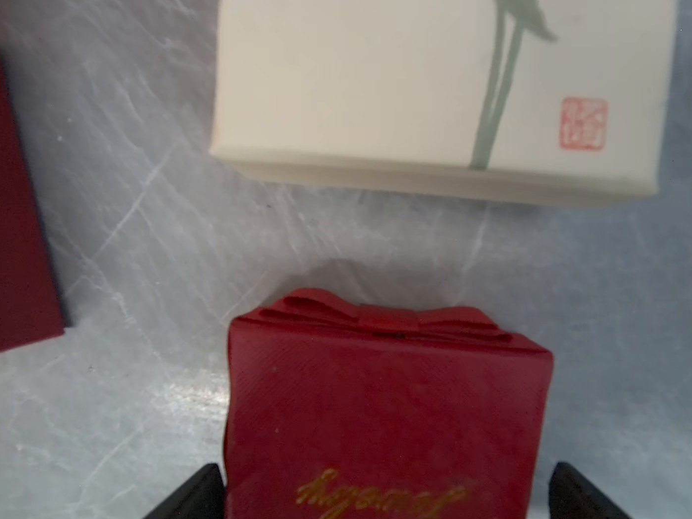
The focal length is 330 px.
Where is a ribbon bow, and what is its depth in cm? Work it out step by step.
Position in the image: (315, 307)
Opposite edges: (275, 303), (500, 329)
Apparent span = √((500 - 275)² + (329 - 303)²) = 226 px
Real span ≈ 6.3 cm
Depth = focal length × real span / apparent span = 330 × 6.3 / 226 = 9.2 cm
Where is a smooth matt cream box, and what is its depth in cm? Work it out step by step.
Position in the image: (500, 100)
Opposite edges: (215, 102), (666, 102)
Apparent span = 666 - 215 = 451 px
Real span ≈ 8.5 cm
Depth = focal length × real span / apparent span = 330 × 8.5 / 451 = 6.2 cm
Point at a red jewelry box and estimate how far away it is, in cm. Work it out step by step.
Position in the image: (388, 406)
Opposite edges: (224, 441), (537, 446)
Apparent span = √((537 - 224)² + (446 - 441)²) = 313 px
Real span ≈ 8.2 cm
Depth = focal length × real span / apparent span = 330 × 8.2 / 313 = 8.6 cm
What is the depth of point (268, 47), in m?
0.061
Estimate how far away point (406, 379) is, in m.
0.086
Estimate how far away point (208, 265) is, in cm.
10.3
